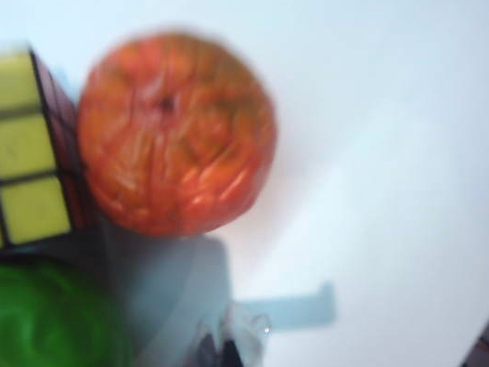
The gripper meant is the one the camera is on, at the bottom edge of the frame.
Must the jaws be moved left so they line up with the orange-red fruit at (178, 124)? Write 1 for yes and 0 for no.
1

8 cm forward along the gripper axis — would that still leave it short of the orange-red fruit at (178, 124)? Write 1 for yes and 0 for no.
0

